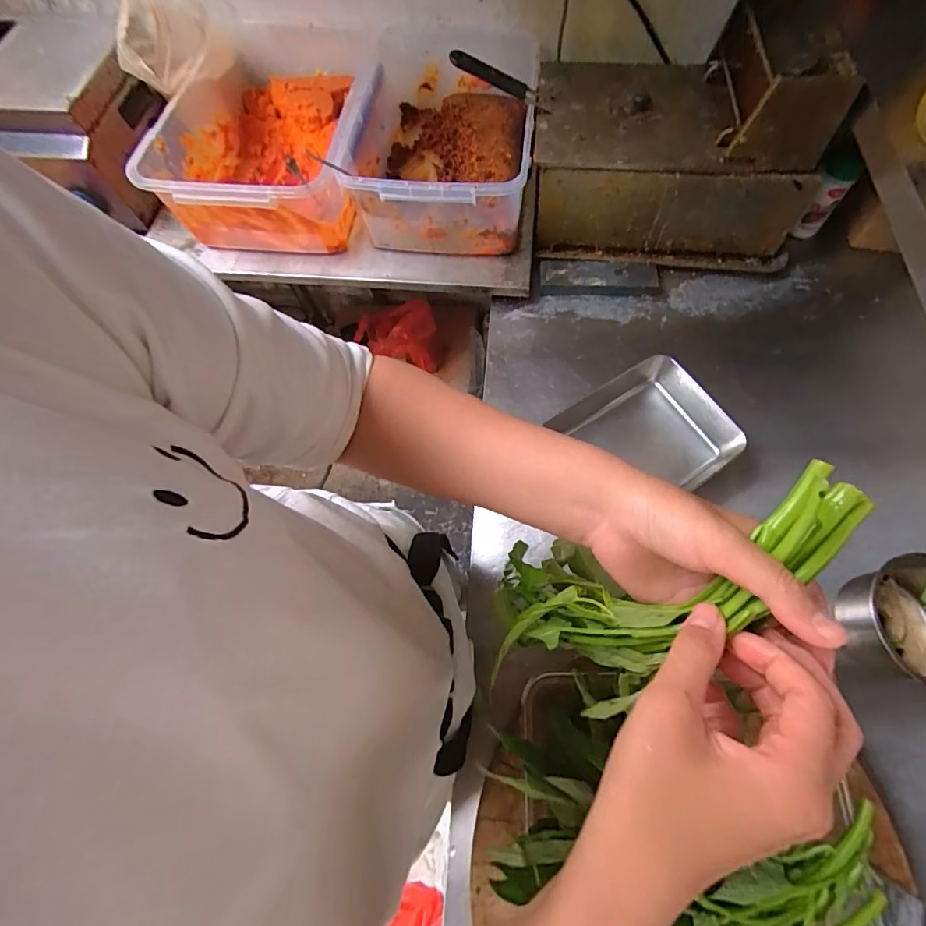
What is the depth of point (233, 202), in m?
0.743
